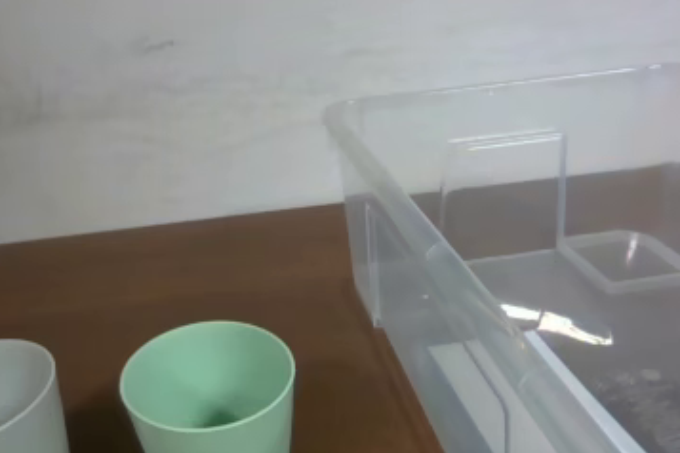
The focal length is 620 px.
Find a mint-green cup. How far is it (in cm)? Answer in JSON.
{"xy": [208, 377], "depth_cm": 31.5}
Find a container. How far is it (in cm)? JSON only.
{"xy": [610, 219], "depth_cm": 45.8}
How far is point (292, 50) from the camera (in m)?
0.56
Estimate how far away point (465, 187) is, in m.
0.43
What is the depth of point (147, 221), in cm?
63.2
